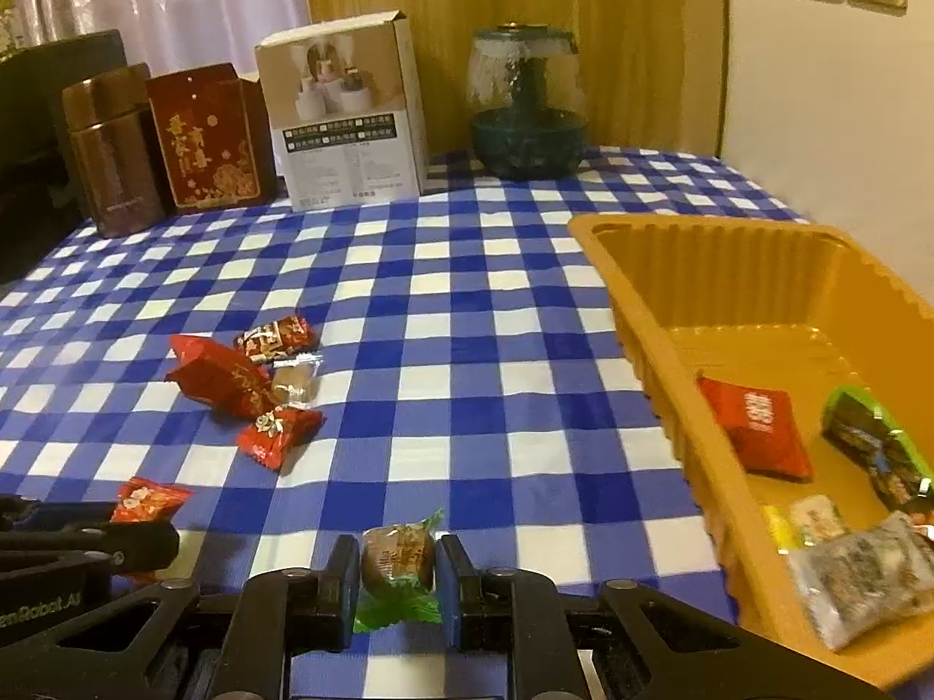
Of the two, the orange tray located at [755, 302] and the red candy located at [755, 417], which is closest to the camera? red candy
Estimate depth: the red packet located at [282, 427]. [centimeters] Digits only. 26.5
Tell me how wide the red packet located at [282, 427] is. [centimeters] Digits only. 2.2
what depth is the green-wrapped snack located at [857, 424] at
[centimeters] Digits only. 18.9
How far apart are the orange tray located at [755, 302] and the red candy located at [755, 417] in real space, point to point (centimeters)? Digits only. 13.3
